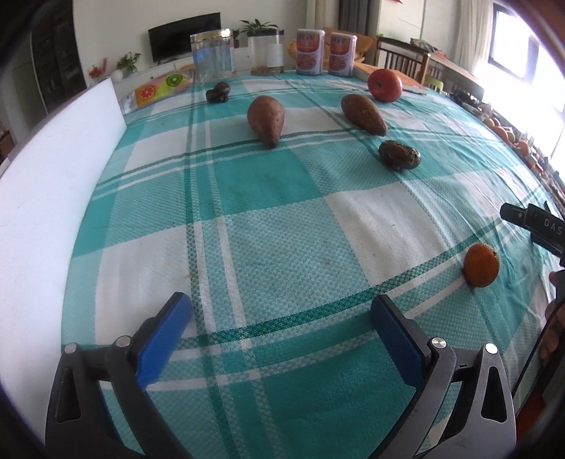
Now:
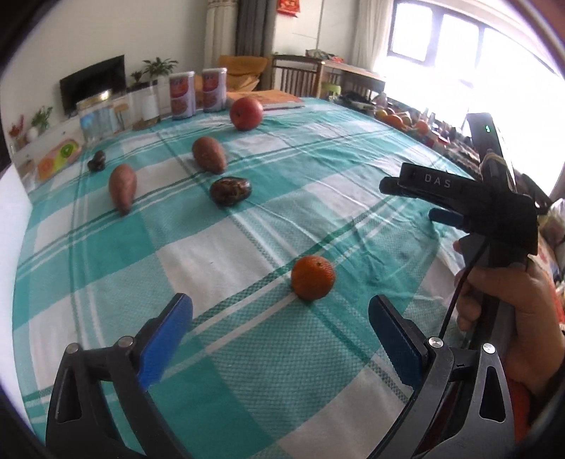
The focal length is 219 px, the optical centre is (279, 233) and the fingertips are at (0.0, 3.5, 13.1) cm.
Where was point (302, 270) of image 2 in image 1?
[483, 255]
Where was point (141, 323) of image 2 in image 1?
[308, 281]
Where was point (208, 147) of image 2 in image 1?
[369, 106]
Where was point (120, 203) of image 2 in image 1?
[269, 133]
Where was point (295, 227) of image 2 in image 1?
[456, 211]
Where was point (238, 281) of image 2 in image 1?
[421, 252]
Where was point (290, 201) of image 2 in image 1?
[447, 185]
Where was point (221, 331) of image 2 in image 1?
[408, 304]
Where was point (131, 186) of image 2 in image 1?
[281, 119]
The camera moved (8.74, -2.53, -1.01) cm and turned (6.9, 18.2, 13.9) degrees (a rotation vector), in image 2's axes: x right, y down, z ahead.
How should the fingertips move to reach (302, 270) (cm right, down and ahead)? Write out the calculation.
Match in image 1: (483, 255)
Lens distortion: too large to triangulate
Depth by eye ≈ 14.9 cm
Right of the camera = (x − centre x) × depth / focal length = (302 − 279) × 14.9 / 219 = 1.6 cm
Down from the camera = (y − centre y) × depth / focal length = (270 − 233) × 14.9 / 219 = 2.5 cm
Offset = (right, down, depth) − fingertips = (1.6, 2.5, 14.9) − (0.0, 3.5, 13.1) = (1.6, -1.0, 1.8) cm
Between the fingers? no
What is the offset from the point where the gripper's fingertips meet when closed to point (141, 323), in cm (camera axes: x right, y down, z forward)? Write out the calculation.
Match in image 1: (308, 281)
Lens distortion: too large to triangulate
Depth by eye ≈ 12.7 cm
Right of the camera ≈ -10.1 cm
Down from the camera ≈ 6.6 cm
Offset = (right, down, depth) − fingertips = (-10.1, 6.6, 12.7) − (0.0, 3.5, 13.1) = (-10.1, 3.1, -0.4) cm
Between the fingers? no
